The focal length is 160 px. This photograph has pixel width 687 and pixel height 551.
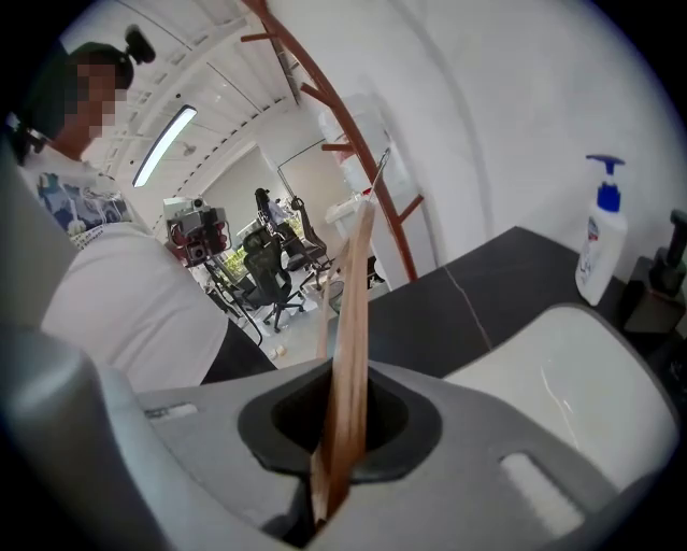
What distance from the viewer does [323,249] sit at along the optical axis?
2.20 metres

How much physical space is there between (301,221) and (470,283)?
218.3 centimetres

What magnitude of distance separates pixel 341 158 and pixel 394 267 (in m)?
0.58

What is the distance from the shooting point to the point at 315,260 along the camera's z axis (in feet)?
7.46

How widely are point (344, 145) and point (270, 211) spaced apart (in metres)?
2.87

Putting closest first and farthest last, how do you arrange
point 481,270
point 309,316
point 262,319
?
point 481,270 < point 309,316 < point 262,319

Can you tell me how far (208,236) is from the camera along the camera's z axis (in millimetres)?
251

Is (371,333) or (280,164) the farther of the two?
(280,164)

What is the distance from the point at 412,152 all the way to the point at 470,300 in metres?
0.60

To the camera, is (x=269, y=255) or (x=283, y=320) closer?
(x=269, y=255)

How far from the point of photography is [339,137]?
0.56 m

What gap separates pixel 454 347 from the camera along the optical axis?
0.559 ft

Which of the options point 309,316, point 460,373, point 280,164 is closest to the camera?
point 460,373

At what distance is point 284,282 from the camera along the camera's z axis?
1789mm

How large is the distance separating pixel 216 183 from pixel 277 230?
209.7 cm

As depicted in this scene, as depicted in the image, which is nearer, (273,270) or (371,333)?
(371,333)

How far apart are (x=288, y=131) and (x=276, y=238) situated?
2.48 m

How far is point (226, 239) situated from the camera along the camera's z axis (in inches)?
11.12

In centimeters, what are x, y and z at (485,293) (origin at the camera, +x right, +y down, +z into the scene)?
(21.4, 2.7, 19.7)

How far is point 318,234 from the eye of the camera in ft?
9.17

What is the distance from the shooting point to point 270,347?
1.74m

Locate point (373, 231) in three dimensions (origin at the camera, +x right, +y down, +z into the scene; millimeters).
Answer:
(137, -199, 718)

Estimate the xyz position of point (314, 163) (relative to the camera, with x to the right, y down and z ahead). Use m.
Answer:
(-0.482, -1.860, 2.347)
